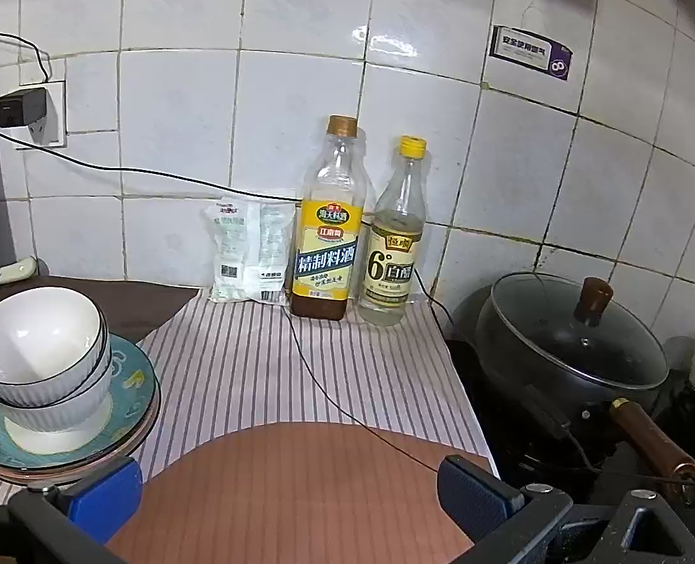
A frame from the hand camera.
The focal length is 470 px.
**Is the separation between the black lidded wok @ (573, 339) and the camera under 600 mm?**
Yes.

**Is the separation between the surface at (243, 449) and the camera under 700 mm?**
Yes.

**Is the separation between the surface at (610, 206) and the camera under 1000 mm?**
Yes.

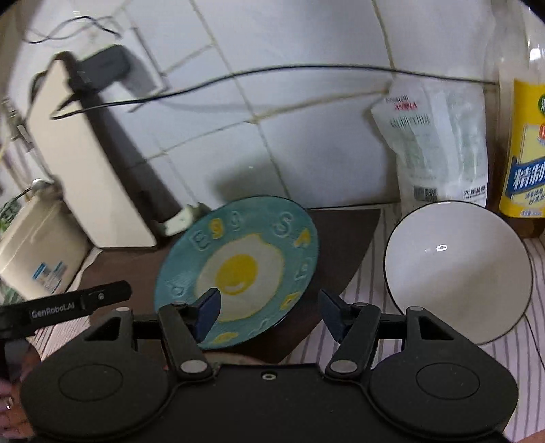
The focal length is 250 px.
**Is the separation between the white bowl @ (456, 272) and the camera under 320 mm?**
Yes.

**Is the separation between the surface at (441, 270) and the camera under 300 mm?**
Yes.

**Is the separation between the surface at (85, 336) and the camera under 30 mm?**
No.

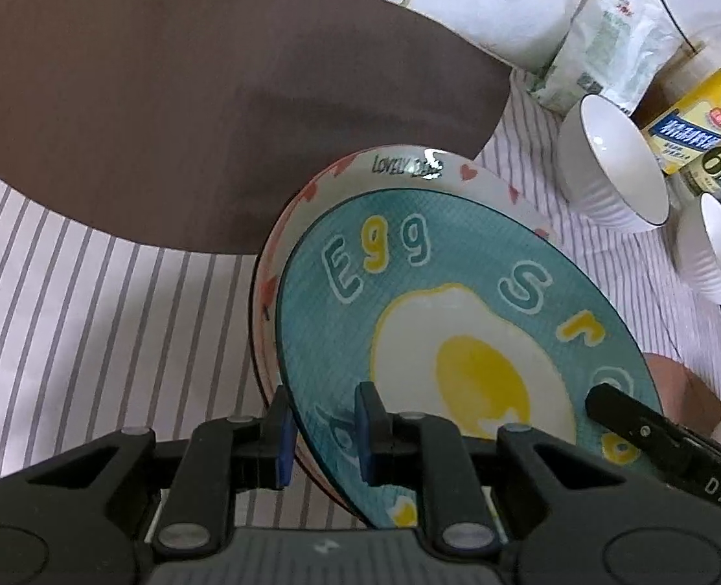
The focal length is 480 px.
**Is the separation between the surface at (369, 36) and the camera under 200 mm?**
No.

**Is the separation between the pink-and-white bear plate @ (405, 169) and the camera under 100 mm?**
No.

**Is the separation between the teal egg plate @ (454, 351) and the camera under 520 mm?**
Yes.

